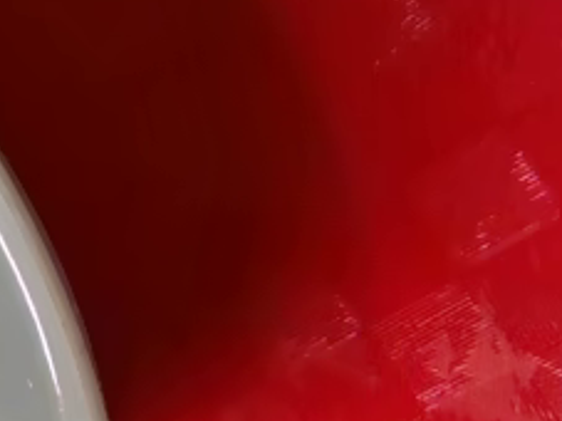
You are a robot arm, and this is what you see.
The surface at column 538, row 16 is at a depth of 92 mm.
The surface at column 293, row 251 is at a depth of 98 mm.
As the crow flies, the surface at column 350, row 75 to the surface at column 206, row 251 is 26 mm.
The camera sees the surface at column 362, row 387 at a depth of 101 mm.
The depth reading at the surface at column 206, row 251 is 99 mm.
